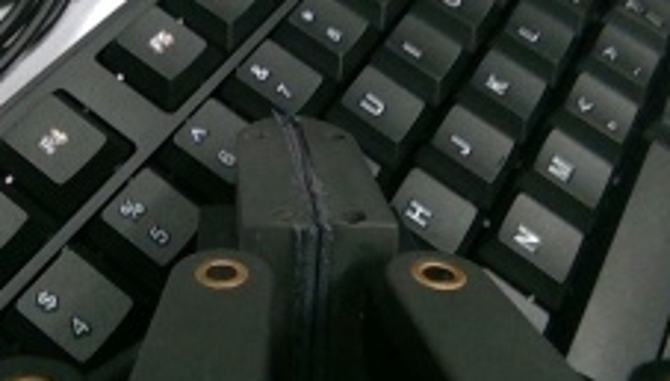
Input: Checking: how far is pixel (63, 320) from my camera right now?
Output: It's about 3.7 in away.
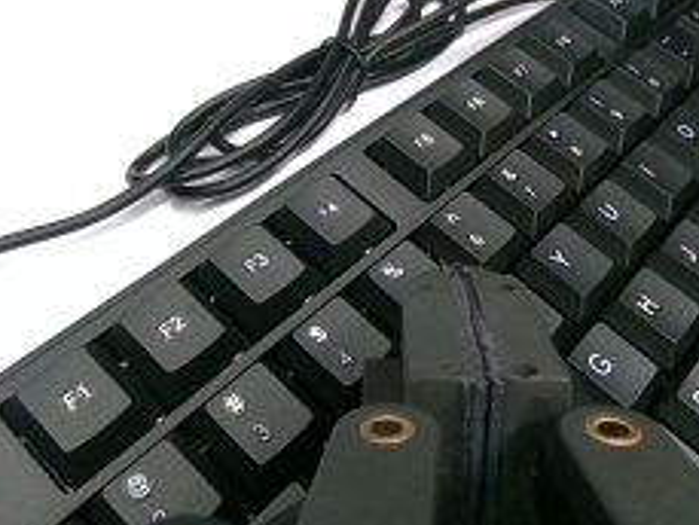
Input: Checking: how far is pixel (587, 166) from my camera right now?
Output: It's about 5.8 in away.
